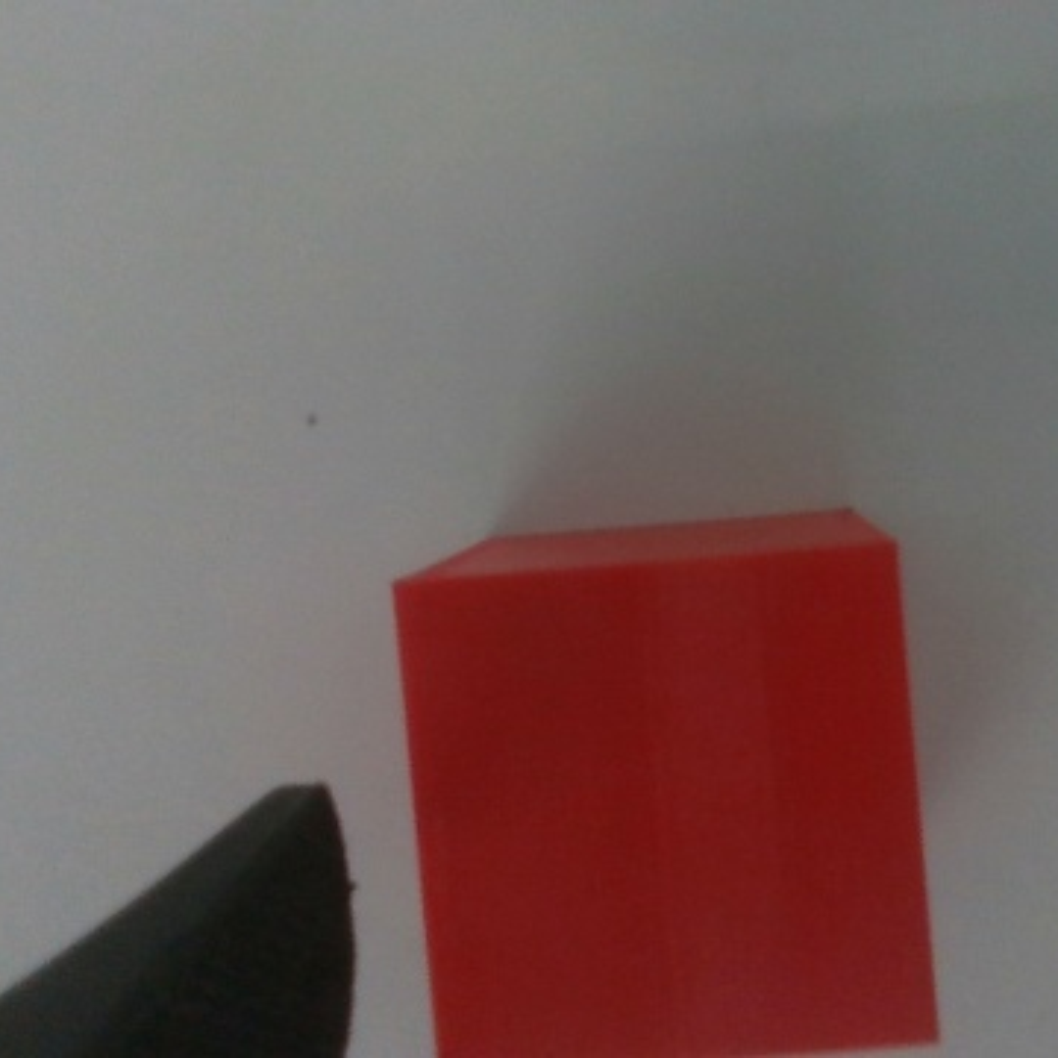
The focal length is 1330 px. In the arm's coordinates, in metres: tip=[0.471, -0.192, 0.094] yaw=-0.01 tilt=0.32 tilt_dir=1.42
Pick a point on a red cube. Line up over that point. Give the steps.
Red cube: at (671, 818)
Going straight down, the gripper lands at: (752, 830)
Offset right in the image ≈ -0.008 m
Offset up in the image ≈ 0.001 m
Image right, in the arm's axes = (cos(yaw), sin(yaw)) = (cos(-0.01), sin(-0.01)) = (1.000, -0.010)
Image up, in the arm's axes = (-sin(yaw), cos(yaw)) = (0.010, 1.000)
Move = offset right · image right + offset up · image up = -0.008 · (1.000, -0.010) + 0.001 · (0.010, 1.000) = (-0.008, 0.001) m
New position = tip + move = (0.471, -0.192) + (-0.008, 0.001) = (0.463, -0.191) m
Length of the move = √((-0.008)² + 0.001²) = 0.008 m
Lined up before the move (within 0.02 m)? 0.008 < 0.02, so yes
